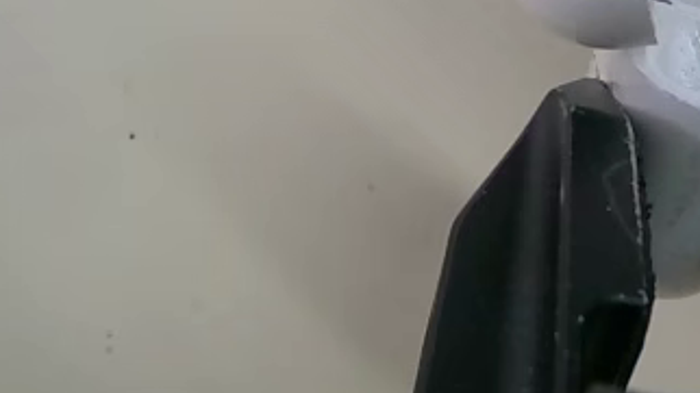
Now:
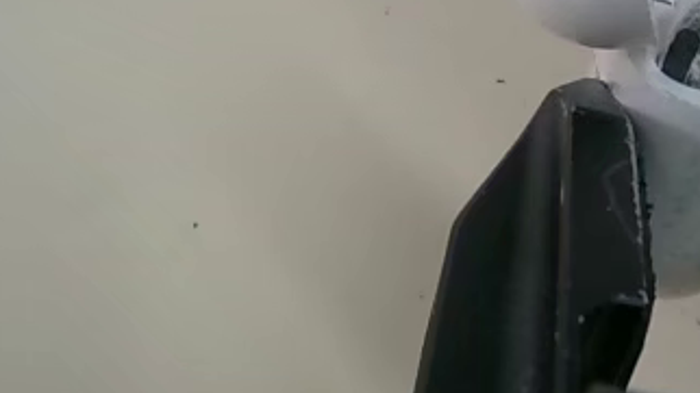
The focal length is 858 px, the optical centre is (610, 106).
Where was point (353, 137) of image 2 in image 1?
[278, 40]
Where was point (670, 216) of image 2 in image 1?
moved
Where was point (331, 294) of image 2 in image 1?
[282, 180]
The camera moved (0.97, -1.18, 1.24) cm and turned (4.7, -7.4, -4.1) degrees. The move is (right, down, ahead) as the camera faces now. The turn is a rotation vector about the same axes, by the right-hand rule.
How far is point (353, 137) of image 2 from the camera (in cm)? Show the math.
Same point in image 1: (278, 40)
Lens distortion: small
With the camera's turn undone = (278, 40) rotated by (-4.7, 7.4, 4.1) degrees = (404, 93)
Shift in x = 404 − 353 = 51 px
Pixels from centre = 404 − 610 = -206 px
Depth = (focal length × move right − pixels from centre × move ahead) ÷ shift = (858 × 0.97 − (-206) × 1.24) ÷ 51 = (832.26 − (-255.44)) ÷ 51 = 1087.7 ÷ 51 = 21.3 cm
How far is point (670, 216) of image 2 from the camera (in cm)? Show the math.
Same point in image 1: it moved, so can't triangulate
Depth ≈ 8.1 cm
